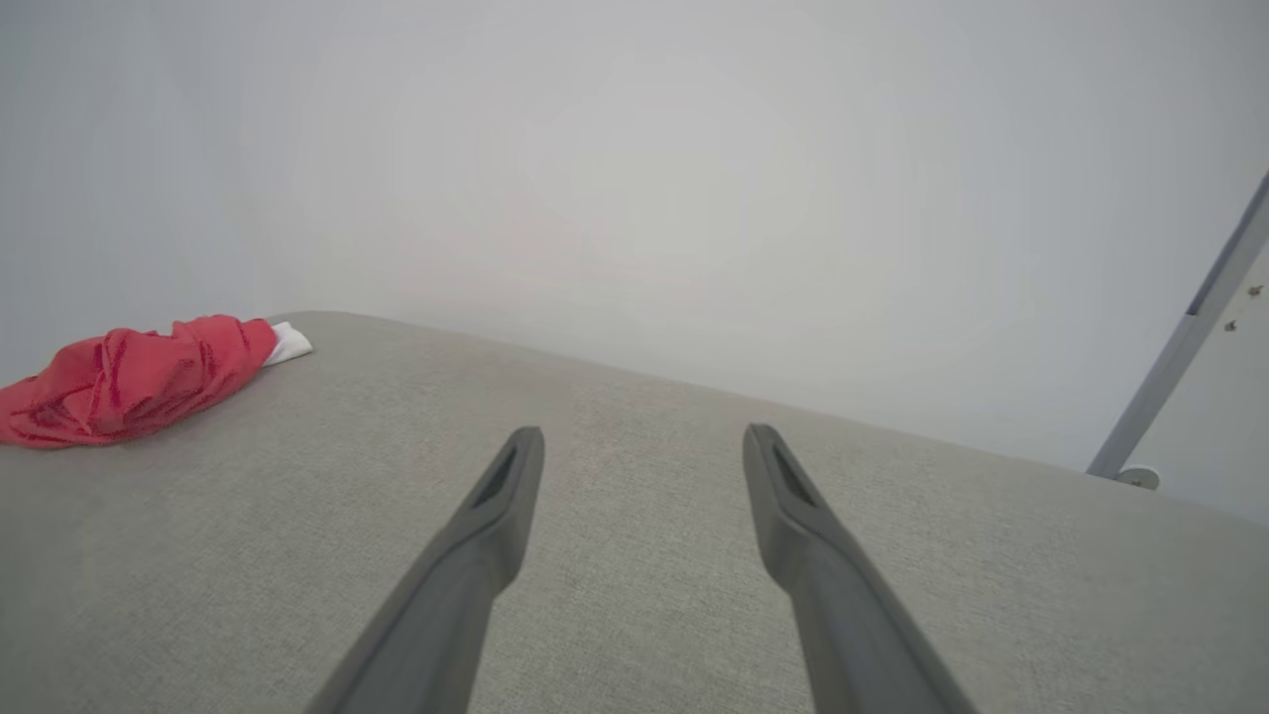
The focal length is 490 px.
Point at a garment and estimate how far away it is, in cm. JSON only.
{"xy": [129, 382], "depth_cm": 35.1}
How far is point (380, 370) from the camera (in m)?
0.482
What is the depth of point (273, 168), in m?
0.725
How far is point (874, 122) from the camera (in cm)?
45.1
